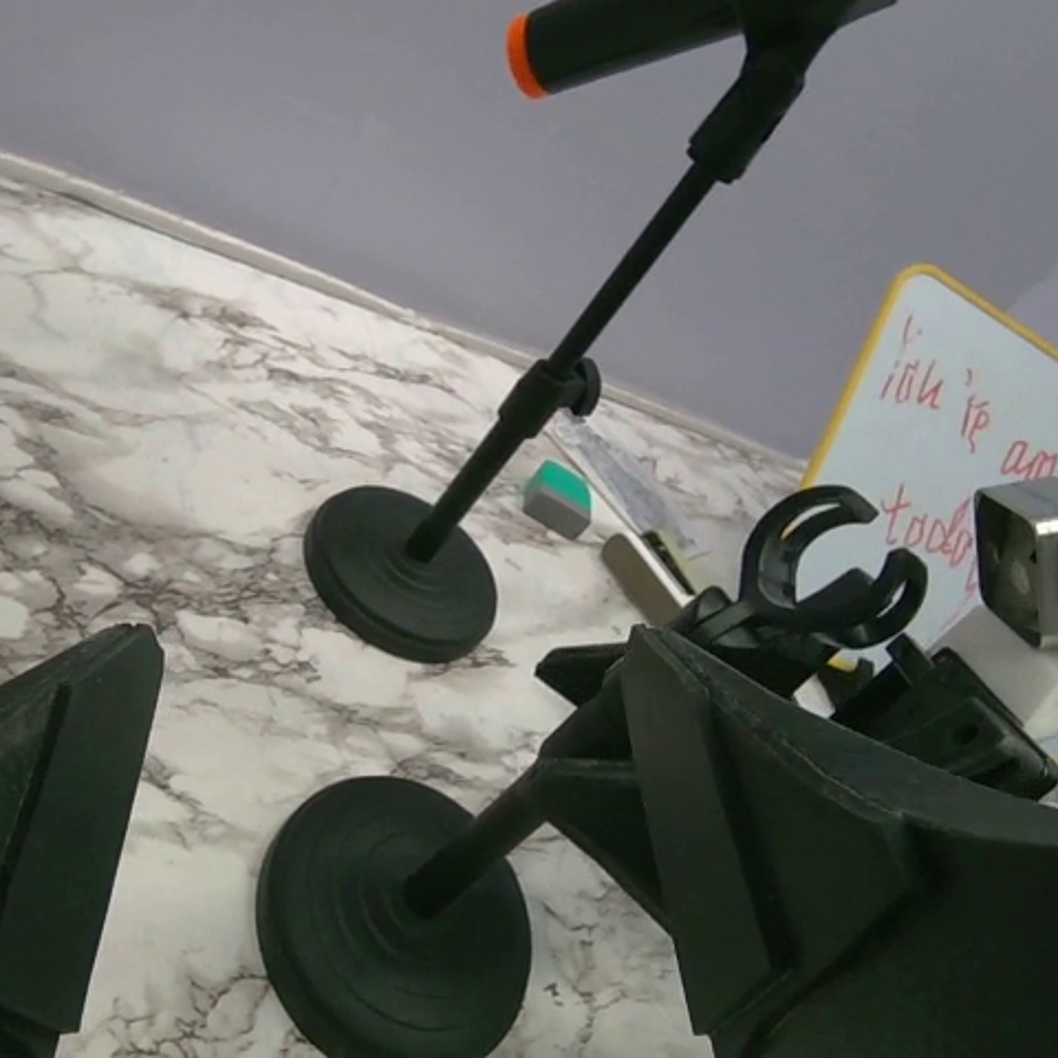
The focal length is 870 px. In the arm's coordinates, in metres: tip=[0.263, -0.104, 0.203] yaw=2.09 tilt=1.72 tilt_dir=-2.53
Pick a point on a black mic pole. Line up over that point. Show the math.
Black mic pole: at (400, 571)
Going straight down, the gripper lands at: (95, 1031)
Gap right in the picture ~ 0.083 m
Gap up in the picture ~ 0.229 m
Picture right, in the arm's axes = (cos(yaw), sin(yaw)) = (cos(2.09), sin(2.09)) = (-0.496, 0.868)
Picture up, in the arm's axes = (-sin(yaw), cos(yaw)) = (-0.868, -0.496)
Move = gap right * picture right + gap up * picture up = 0.083 * (-0.496, 0.868) + 0.229 * (-0.868, -0.496) = (-0.240, -0.042) m
Goal = tip + move = (0.263, -0.104) + (-0.240, -0.042) = (0.023, -0.146) m
Distance to move = sqrt((-0.240)**2 + (-0.042)**2) = 0.244 m
Already lined up (within 0.02 m)? 0.244 >= 0.02, so no
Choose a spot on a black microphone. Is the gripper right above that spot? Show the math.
Black microphone: at (569, 42)
Going straight down, the gripper lands at: (95, 1031)
Gap right in the picture ~ 0.032 m
Gap up in the picture ~ 0.284 m
Picture right, in the arm's axes = (cos(yaw), sin(yaw)) = (cos(2.09), sin(2.09)) = (-0.496, 0.868)
Picture up, in the arm's axes = (-sin(yaw), cos(yaw)) = (-0.868, -0.496)
Move = gap right * picture right + gap up * picture up = 0.032 * (-0.496, 0.868) + 0.284 * (-0.868, -0.496) = (-0.262, -0.113) m
Goal = tip + move = (0.263, -0.104) + (-0.262, -0.113) = (0.001, -0.217) m
Distance to move = sqrt((-0.262)**2 + (-0.113)**2) = 0.285 m
Lined up (within 0.02 m)? 0.285 >= 0.02, so no
